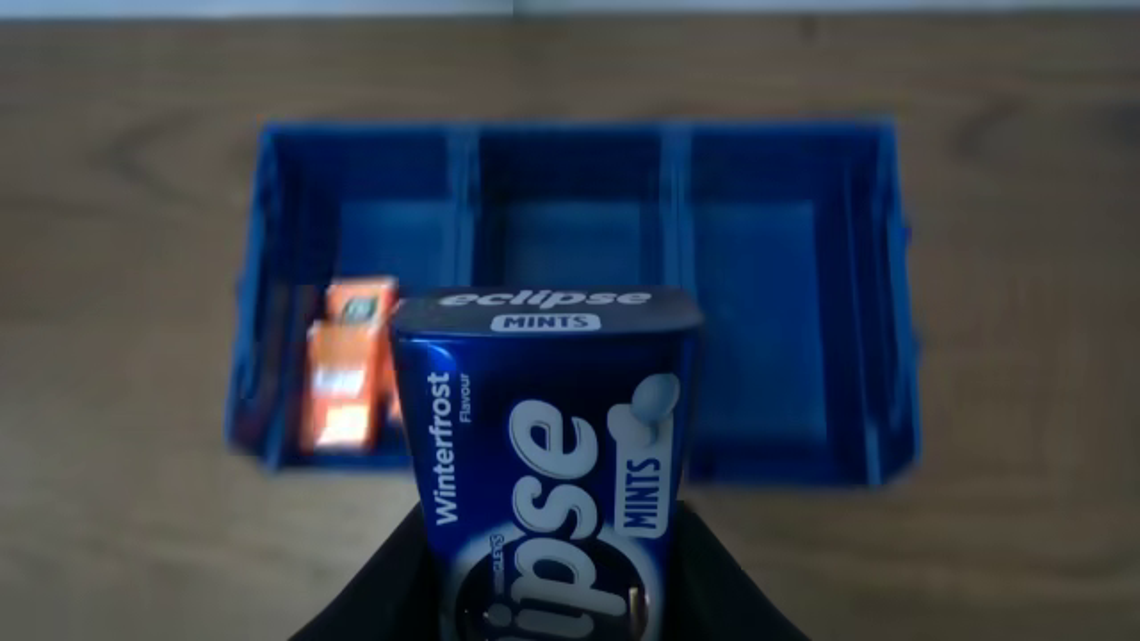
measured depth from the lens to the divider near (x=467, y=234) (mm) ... 260
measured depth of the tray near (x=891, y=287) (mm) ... 253
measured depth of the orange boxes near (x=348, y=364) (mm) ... 299
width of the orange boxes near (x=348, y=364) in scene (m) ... 0.033
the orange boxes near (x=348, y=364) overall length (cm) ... 6.4
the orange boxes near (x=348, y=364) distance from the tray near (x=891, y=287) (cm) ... 26.0
